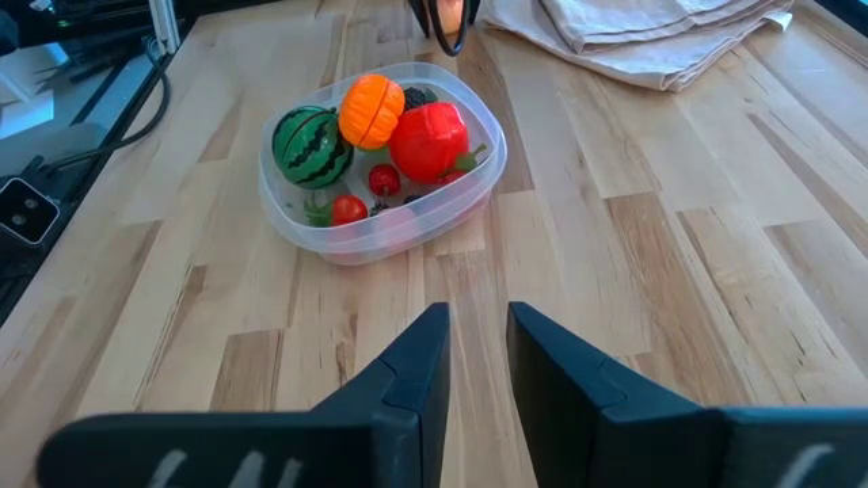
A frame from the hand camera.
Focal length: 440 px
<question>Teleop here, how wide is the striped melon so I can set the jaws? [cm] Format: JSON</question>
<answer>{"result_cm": 5.0}</answer>
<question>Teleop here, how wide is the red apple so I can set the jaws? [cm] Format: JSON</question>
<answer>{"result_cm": 5.5}</answer>
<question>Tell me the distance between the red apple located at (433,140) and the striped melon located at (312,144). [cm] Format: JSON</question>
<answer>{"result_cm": 8.3}</answer>
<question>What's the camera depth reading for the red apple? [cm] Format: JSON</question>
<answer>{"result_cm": 29.2}</answer>
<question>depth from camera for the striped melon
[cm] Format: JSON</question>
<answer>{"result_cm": 30.0}</answer>
